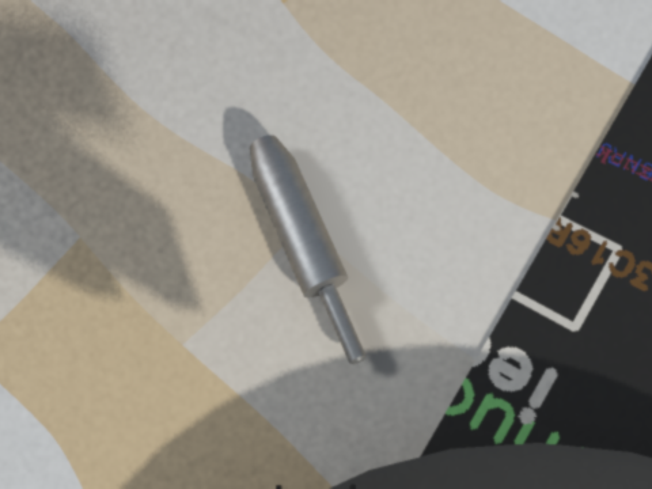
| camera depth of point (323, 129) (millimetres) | 189 |
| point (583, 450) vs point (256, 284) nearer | point (583, 450) |
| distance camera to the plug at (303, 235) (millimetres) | 171 |
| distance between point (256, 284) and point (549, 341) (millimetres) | 66 |
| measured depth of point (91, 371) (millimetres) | 181 |
